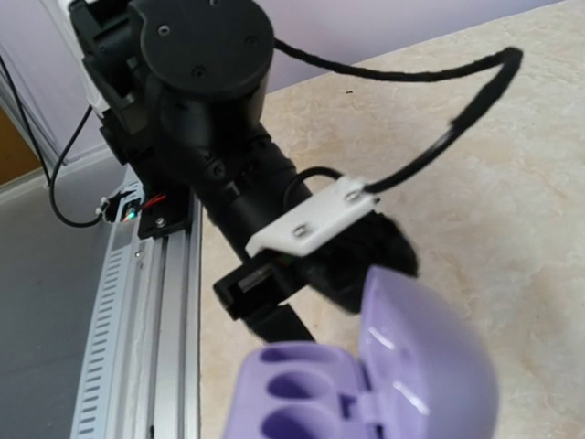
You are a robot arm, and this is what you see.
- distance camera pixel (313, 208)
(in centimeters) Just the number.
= 20
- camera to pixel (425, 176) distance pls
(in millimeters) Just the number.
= 476
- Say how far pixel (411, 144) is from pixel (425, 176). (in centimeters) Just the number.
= 6
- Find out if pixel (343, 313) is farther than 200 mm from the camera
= Yep.
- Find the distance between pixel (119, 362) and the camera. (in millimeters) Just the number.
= 422
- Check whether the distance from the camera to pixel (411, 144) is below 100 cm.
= Yep.
